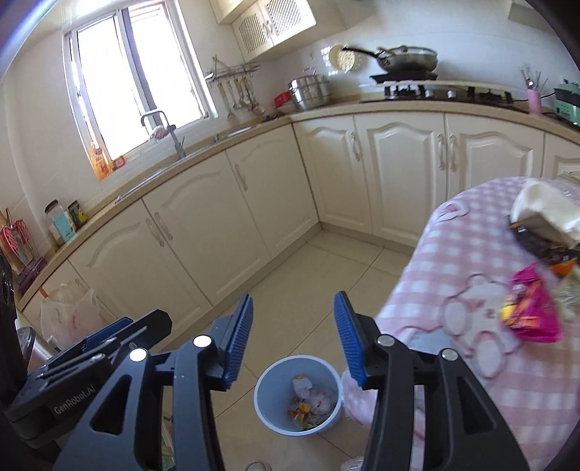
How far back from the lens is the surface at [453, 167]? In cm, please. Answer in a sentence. In this image, the depth of the surface at [453, 167] is roughly 64.8 cm.
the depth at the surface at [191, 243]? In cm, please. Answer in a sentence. From the lens, the surface at [191, 243] is about 93.7 cm away.
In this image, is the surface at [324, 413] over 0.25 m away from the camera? Yep
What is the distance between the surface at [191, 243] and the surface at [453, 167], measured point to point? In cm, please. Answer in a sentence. A straight line from the surface at [191, 243] to the surface at [453, 167] would be 113.5 cm long.
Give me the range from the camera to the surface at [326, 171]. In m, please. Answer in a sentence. In this image, the depth of the surface at [326, 171] is roughly 1.172 m.
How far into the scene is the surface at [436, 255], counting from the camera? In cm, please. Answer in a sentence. The distance from the camera to the surface at [436, 255] is 17.3 cm.
